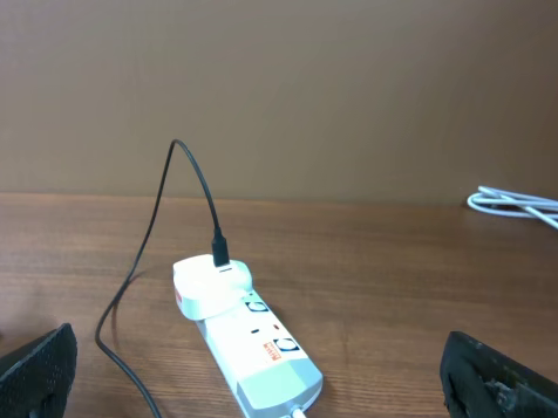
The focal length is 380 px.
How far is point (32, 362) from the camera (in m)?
0.077
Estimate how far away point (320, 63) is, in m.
0.544
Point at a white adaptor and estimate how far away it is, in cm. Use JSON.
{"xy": [271, 374], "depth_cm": 28.5}
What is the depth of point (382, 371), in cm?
31.8
